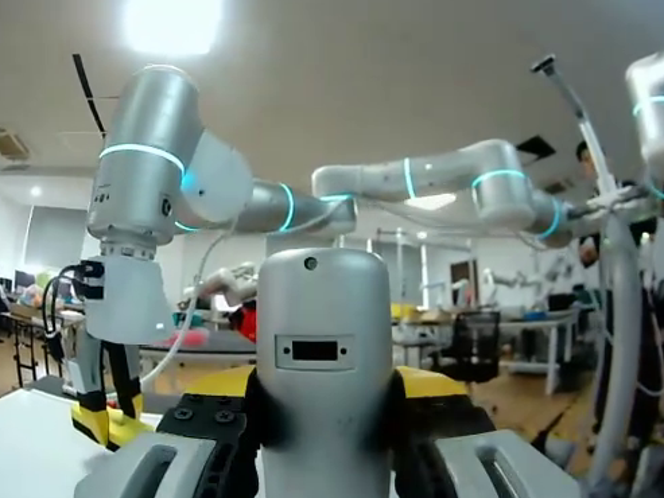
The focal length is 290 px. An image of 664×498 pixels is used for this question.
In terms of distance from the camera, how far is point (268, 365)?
0.276 ft

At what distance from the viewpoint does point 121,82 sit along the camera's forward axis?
1.591 metres

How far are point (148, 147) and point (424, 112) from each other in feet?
8.643

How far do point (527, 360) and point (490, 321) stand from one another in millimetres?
1498

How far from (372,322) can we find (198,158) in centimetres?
29.7

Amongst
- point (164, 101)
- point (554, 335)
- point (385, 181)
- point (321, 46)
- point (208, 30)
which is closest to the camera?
point (164, 101)

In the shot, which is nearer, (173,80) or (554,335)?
(173,80)

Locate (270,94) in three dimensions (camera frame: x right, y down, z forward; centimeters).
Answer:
(-52.5, -130.8, 213.1)

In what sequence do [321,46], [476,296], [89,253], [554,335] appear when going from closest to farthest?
1. [321,46]
2. [554,335]
3. [89,253]
4. [476,296]

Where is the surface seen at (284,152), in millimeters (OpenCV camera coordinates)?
(-531, -1086, 3066)

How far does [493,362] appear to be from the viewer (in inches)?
72.60

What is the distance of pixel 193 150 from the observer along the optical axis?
0.932ft

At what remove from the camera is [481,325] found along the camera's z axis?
7.134ft

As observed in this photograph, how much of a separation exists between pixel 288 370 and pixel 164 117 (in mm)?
273

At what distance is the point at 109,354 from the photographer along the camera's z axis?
0.221 m

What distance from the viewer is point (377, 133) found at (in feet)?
8.939

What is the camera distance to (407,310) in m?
4.521

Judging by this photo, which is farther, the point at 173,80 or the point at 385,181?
the point at 385,181

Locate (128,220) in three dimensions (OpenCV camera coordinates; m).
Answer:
(-0.176, -0.025, 0.201)

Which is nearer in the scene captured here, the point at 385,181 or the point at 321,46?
the point at 385,181

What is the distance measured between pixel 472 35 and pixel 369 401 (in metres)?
2.233

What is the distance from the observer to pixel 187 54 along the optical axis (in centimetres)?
153.7

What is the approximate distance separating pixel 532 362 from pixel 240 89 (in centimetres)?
410.4
